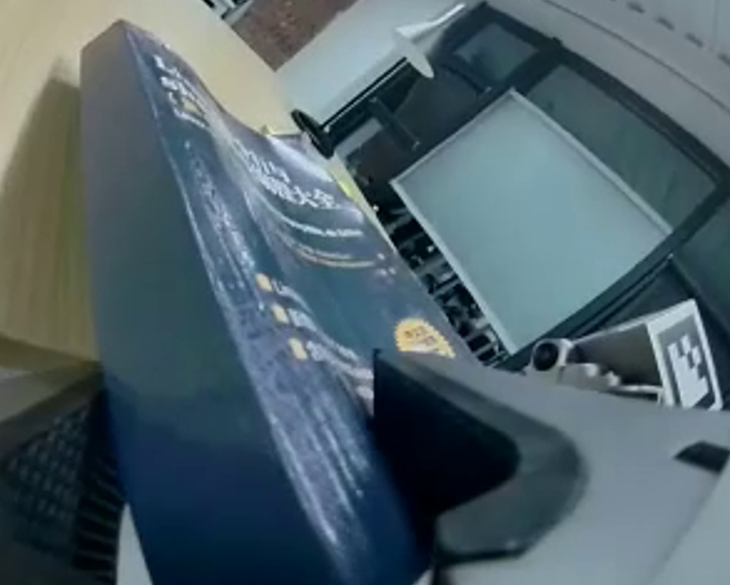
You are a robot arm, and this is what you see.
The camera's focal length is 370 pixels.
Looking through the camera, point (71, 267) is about 115 mm away.
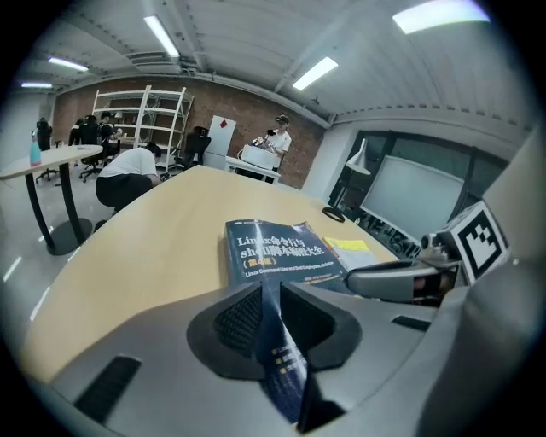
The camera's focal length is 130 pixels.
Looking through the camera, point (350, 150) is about 2724 mm away.
